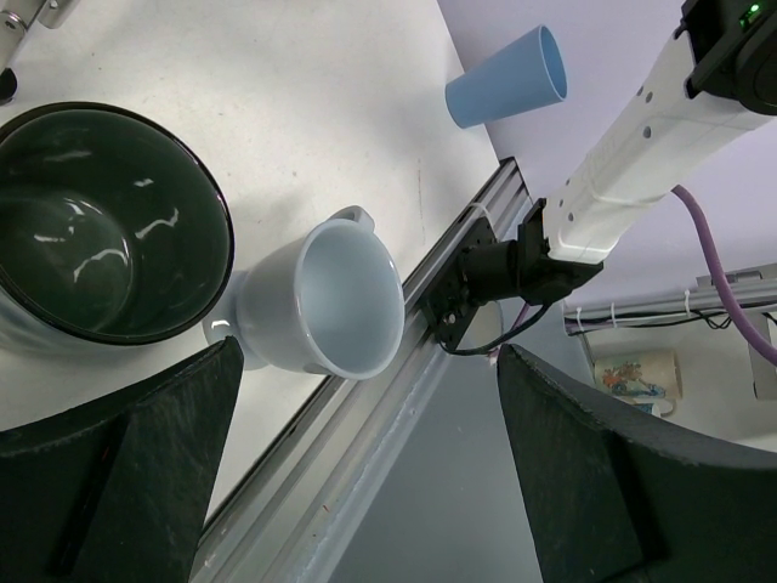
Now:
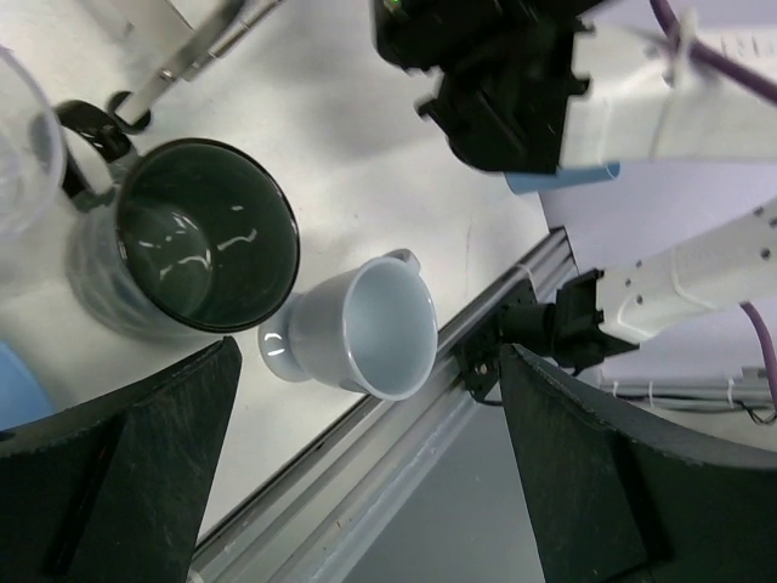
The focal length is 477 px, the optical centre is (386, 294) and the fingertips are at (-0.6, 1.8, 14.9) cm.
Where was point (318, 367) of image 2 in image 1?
[276, 353]
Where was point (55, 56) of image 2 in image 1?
out of view
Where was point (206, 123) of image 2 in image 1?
[93, 82]
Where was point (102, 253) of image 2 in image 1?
out of view
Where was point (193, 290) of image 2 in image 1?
[114, 291]
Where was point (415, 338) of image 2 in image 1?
[380, 307]
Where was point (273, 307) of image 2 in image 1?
[212, 298]
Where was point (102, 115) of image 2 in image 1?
out of view
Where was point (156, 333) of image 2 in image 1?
[65, 352]
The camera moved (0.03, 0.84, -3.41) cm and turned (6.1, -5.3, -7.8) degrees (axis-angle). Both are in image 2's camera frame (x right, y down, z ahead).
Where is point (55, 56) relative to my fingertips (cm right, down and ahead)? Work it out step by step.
In image 1: out of view, so can't triangulate
Depth ≈ 25.2 cm
Right of the camera ≈ -17.8 cm
Down from the camera ≈ -12.8 cm
From the fingertips = (right, down, depth) − fingertips = (-17.8, -12.8, 25.2) − (-0.6, 1.8, 14.9) = (-17.2, -14.6, 10.3) cm
Between the fingers? no
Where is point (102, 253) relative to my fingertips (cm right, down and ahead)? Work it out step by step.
In image 1: out of view, so can't triangulate
Depth ≈ 19.6 cm
Right of the camera = (x − centre x) × depth / focal length = (102 − 386) × 19.6 / 477 = -11.7 cm
Down from the camera = (y − centre y) × depth / focal length = (253 − 294) × 19.6 / 477 = -1.7 cm
From the fingertips = (right, down, depth) − fingertips = (-11.7, -1.7, 19.6) − (-0.6, 1.8, 14.9) = (-11.1, -3.5, 4.7) cm
Between the fingers? no
